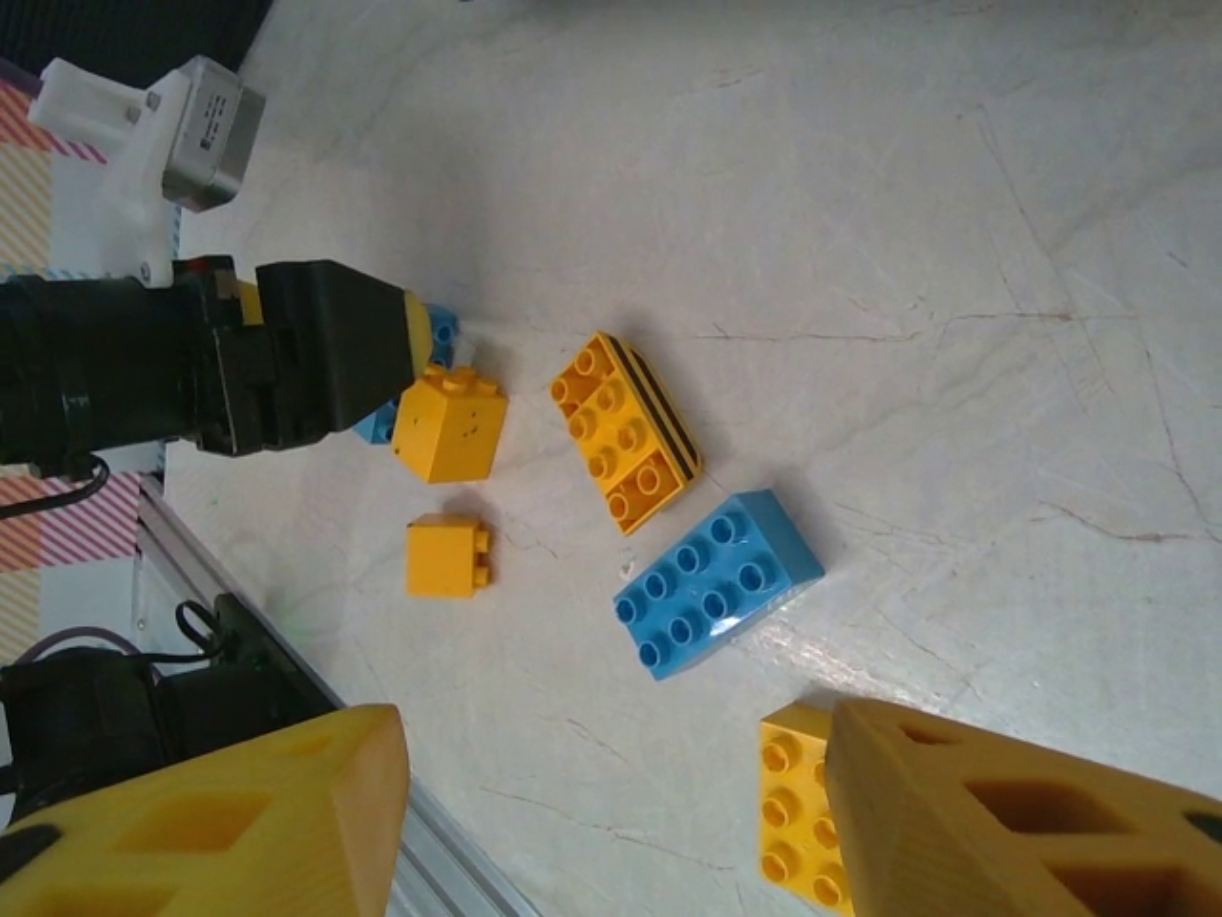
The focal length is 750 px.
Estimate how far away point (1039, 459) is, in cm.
18.1
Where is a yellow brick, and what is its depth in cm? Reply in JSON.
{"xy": [799, 822], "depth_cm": 20.9}
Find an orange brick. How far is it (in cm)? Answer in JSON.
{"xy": [625, 432], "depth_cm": 24.6}
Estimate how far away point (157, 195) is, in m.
0.242
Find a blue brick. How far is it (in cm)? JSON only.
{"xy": [716, 581], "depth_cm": 22.6}
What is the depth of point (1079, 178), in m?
0.173
